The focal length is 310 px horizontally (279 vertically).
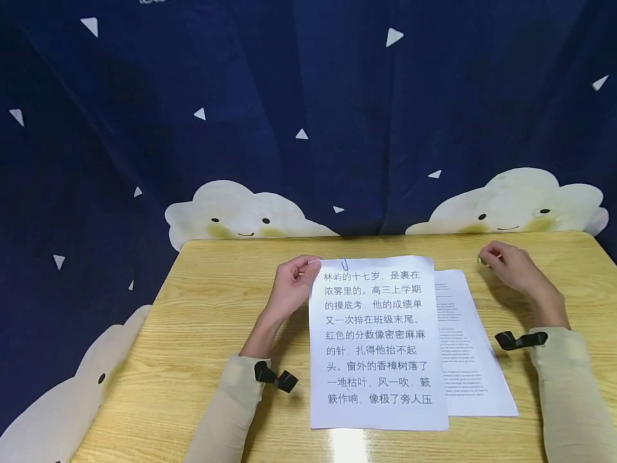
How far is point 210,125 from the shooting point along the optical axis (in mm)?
544

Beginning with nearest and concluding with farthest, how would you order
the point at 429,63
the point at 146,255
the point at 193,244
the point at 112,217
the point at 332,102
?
1. the point at 429,63
2. the point at 332,102
3. the point at 112,217
4. the point at 146,255
5. the point at 193,244

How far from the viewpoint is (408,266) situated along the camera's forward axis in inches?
19.83

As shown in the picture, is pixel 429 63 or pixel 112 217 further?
pixel 112 217

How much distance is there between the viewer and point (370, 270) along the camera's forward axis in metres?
0.52

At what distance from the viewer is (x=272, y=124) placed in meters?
0.54

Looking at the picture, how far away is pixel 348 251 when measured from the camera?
0.74 metres

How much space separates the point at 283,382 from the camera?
0.45 metres

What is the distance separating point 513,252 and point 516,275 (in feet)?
0.17

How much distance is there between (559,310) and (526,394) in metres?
0.16

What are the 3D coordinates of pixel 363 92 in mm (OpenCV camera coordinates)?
(83, -233, 462)

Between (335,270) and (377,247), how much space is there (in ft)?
0.78

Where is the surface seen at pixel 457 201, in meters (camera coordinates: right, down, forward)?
(0.313, -0.070, 0.637)

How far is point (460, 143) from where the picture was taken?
0.52 m

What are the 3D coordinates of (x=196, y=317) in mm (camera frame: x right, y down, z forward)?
(-237, 203, 660)

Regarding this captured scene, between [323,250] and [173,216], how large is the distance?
14.84 inches

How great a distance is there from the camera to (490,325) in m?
0.56

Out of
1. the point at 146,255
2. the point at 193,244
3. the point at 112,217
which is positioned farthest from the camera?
the point at 193,244

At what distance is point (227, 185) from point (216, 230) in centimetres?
17.6

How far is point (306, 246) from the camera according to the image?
76.5 cm

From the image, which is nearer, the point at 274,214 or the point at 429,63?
the point at 429,63

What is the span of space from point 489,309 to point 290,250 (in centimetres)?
44.6

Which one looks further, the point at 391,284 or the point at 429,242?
the point at 429,242
